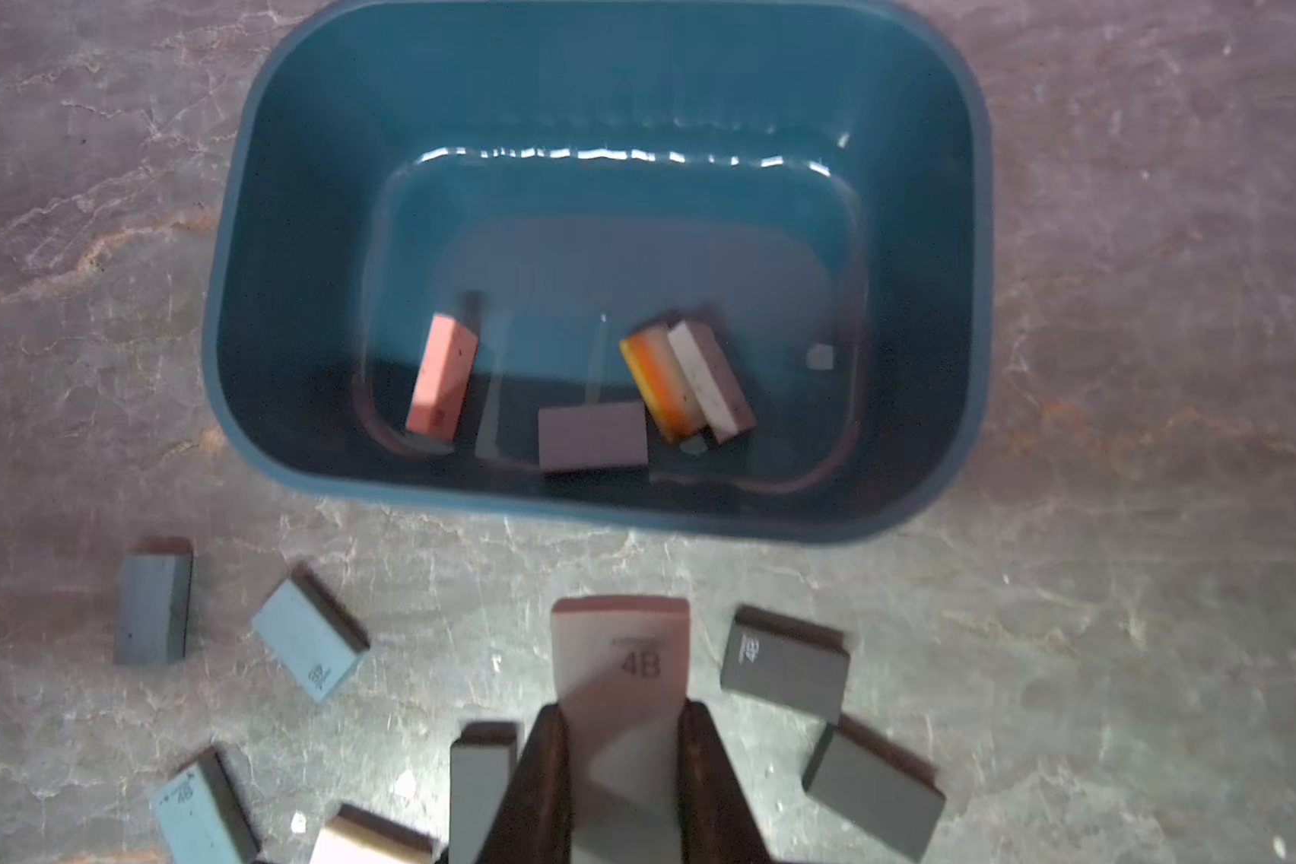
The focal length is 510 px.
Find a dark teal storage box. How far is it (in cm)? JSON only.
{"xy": [563, 173], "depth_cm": 23.0}
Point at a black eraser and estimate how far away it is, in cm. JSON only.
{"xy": [781, 667], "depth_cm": 19.6}
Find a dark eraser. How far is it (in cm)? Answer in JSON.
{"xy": [877, 796], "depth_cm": 18.8}
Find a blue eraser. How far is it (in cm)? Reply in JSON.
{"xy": [319, 648], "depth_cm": 21.1}
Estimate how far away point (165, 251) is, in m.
0.249
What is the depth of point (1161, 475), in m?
0.200
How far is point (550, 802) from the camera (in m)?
0.071
